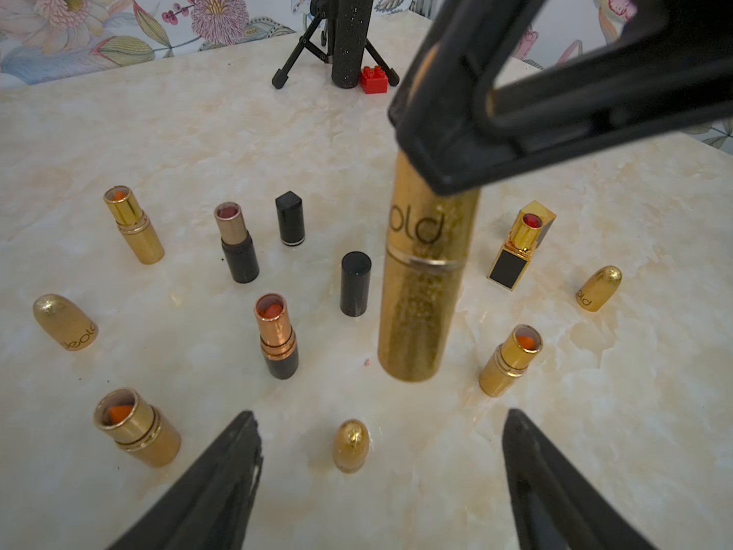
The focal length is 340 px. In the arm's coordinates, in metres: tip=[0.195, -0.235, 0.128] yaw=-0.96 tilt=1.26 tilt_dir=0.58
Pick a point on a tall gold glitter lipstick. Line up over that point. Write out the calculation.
Tall gold glitter lipstick: pixel (419, 277)
Going straight down, the gripper lands at: (359, 512)
Offset right in the image ≈ 0.004 m
Offset up in the image ≈ 0.018 m
Image right, in the arm's axes = (cos(yaw), sin(yaw)) = (cos(-0.96), sin(-0.96)) = (0.574, -0.819)
Image up, in the arm's axes = (-sin(yaw), cos(yaw)) = (0.819, 0.574)
Move = offset right * image right + offset up * image up = 0.004 * (0.574, -0.819) + 0.018 * (0.819, 0.574) = (0.017, 0.007) m
New position = tip + move = (0.195, -0.235) + (0.017, 0.007) = (0.212, -0.228) m
Distance to move = sqrt(0.017^2 + 0.007^2) = 0.018 m
Lined up to begin with (within 0.02 m)? 0.018 < 0.02, so yes
